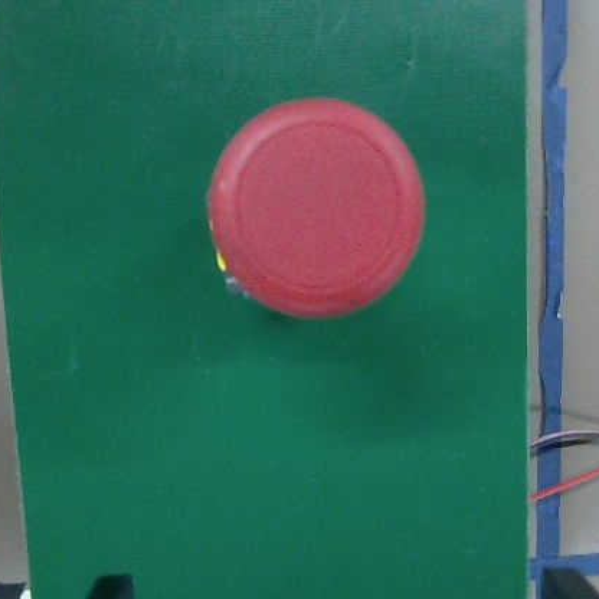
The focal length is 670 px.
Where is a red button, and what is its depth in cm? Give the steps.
Pixel: (317, 195)
Edges: (305, 99), (329, 315)
Span in the image = √((329 − 305)² + (315 − 99)²) = 217 px
True span ≈ 4.9 cm
Depth = focal length × true span / span in the image = 670 × 4.9 / 217 = 15.1 cm
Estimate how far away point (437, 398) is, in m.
0.197
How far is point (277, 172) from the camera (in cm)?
14.7
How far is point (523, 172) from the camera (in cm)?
19.0
